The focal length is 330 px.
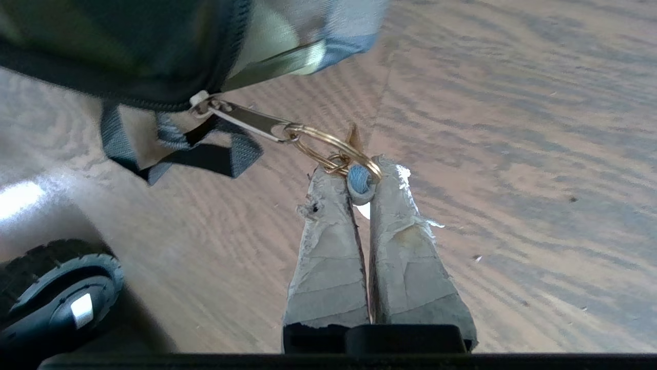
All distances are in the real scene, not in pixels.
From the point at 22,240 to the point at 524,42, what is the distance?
0.840m

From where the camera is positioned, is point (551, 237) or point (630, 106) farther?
point (551, 237)

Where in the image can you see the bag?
(128, 47)

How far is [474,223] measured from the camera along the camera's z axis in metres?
0.238

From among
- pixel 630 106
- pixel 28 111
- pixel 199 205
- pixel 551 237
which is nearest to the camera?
pixel 630 106

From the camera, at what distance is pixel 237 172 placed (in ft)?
1.013

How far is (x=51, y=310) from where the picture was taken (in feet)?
1.295

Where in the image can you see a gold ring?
(334,148)

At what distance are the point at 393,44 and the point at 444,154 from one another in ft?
0.269

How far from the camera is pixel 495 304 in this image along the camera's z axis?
0.826 feet

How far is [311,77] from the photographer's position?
0.834ft

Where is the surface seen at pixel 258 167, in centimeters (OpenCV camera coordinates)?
(-6.6, -1.8, 30.7)

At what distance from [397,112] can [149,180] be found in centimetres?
29.1

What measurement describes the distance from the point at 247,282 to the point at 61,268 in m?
0.237

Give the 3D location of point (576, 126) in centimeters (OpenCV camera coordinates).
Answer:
(14.5, -3.6, 19.2)

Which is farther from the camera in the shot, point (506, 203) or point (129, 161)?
point (129, 161)

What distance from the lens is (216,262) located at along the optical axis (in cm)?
38.3

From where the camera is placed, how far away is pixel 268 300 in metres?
0.367

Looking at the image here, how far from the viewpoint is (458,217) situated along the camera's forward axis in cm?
24.1
